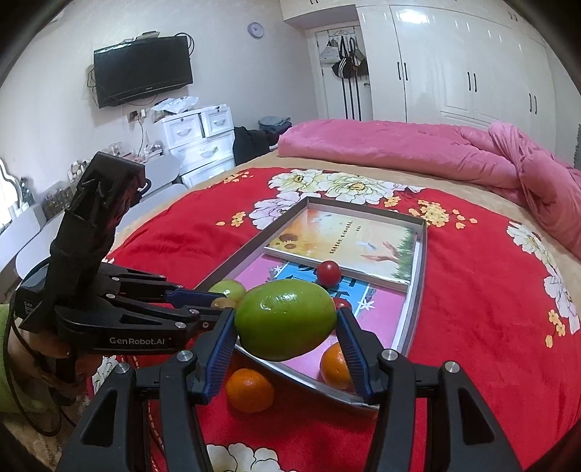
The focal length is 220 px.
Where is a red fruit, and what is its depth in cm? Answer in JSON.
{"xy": [327, 271], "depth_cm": 25.0}
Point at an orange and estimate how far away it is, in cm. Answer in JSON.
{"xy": [249, 390], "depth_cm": 15.1}
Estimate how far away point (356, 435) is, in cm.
12.7
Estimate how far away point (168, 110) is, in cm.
108.0
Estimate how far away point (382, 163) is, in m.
0.621
